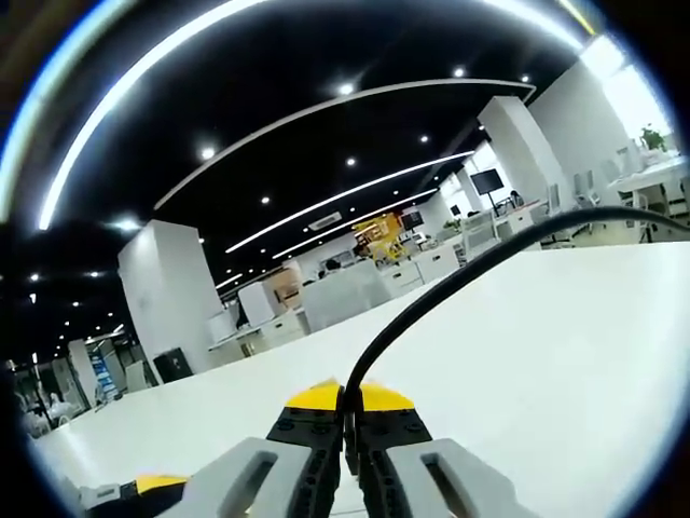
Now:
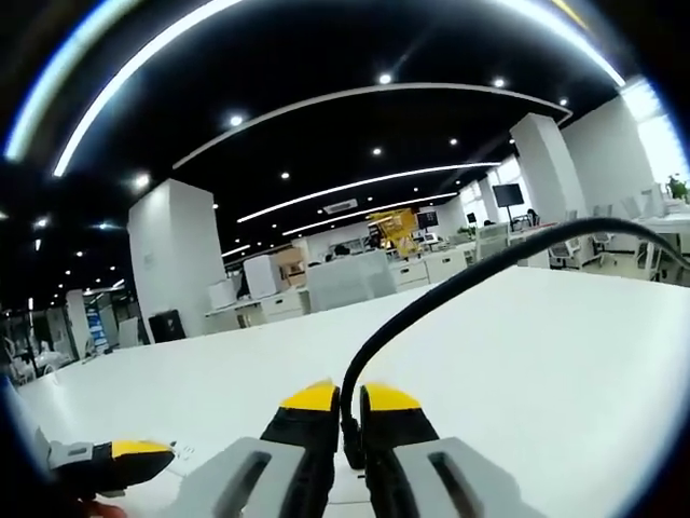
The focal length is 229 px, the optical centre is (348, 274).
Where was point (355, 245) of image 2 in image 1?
[345, 257]
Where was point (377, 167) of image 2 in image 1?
[355, 177]
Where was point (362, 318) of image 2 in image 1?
[363, 329]
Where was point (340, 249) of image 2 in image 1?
[331, 264]
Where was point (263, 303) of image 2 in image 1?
[263, 329]
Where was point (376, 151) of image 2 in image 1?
[350, 161]
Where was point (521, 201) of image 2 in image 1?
[501, 185]
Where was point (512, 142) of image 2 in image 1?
[482, 129]
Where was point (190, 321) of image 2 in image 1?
[194, 357]
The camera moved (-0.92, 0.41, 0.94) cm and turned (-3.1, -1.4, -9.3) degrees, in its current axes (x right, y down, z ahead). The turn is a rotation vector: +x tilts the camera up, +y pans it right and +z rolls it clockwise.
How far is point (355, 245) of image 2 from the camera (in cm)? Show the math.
Same point in image 1: (345, 257)
Lens distortion: small
Without the rotation = (345, 257) rotated by (3.1, 1.4, 9.3) degrees = (354, 245)
Parallax in x = 354 - 355 = -1 px, too small to triangulate
Depth: about 510.5 cm
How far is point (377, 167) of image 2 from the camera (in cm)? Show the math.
Same point in image 1: (355, 177)
Lens distortion: too large to triangulate
Depth: about 437.7 cm
